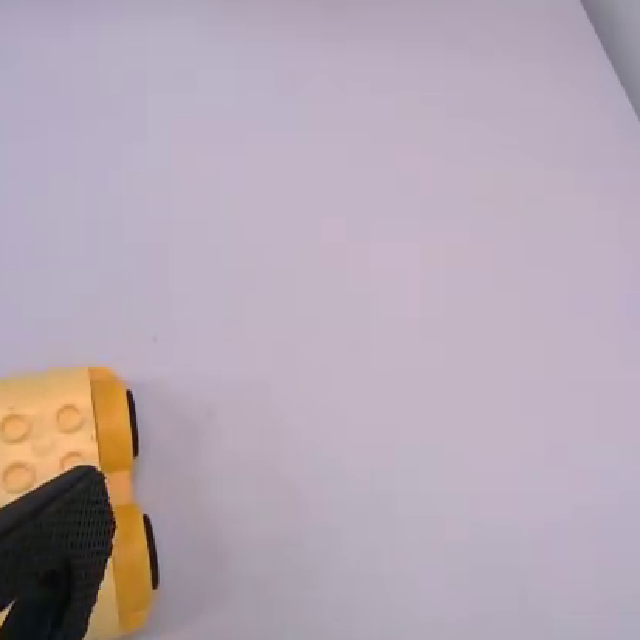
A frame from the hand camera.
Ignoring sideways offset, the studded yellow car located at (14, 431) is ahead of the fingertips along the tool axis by 3 inches.
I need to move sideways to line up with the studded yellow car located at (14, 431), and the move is 5 inches left.
